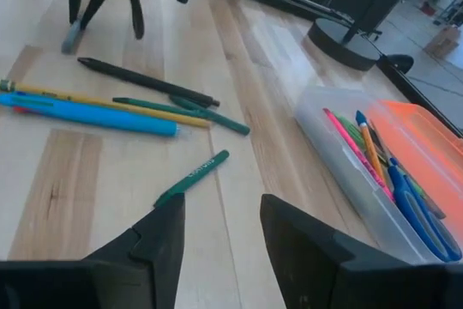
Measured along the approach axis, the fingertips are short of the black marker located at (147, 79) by 19.2 centimetres.
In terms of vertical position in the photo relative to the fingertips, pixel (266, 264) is further down.
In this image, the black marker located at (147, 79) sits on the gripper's left.
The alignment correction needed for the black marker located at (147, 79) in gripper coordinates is 6.1 centimetres to the left and 3.0 centimetres up.
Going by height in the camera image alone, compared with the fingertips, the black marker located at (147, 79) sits higher.
